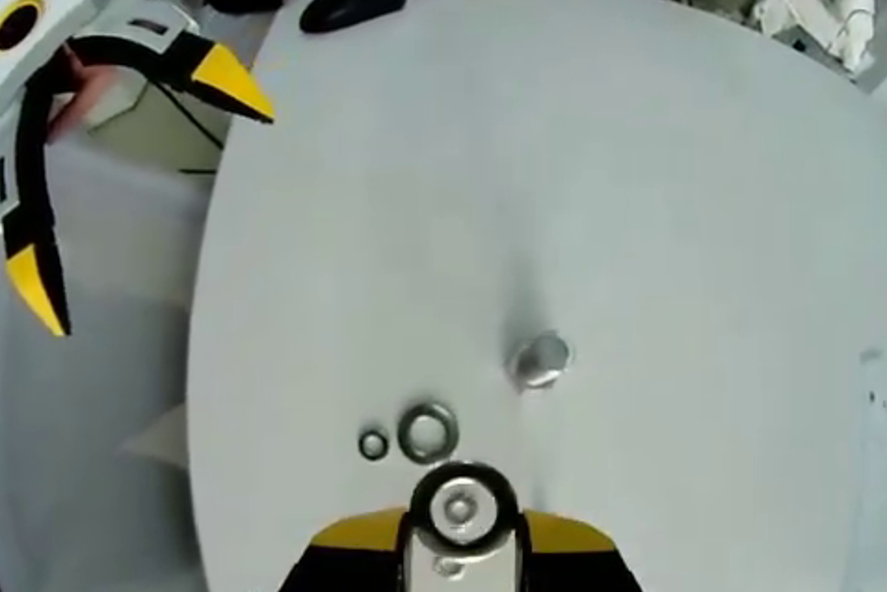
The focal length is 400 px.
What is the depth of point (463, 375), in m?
0.227
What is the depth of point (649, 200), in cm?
23.9
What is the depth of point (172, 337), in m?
0.262
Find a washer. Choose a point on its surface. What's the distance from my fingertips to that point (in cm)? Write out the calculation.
Where the fingertips would meet: pixel (460, 524), depth ≈ 12.5 cm
Washer: pixel (437, 412), depth ≈ 22.4 cm
Forward = object depth − fingertip depth = 22.4 − 12.5 = 9.9 cm
Right of the fingertips ≈ -1.0 cm
Down from the fingertips ≈ -2.2 cm
Distance = √(forward² + right² + down²) = √(9.9² + (-1.0)² + (-2.2)²) = 10.2 cm
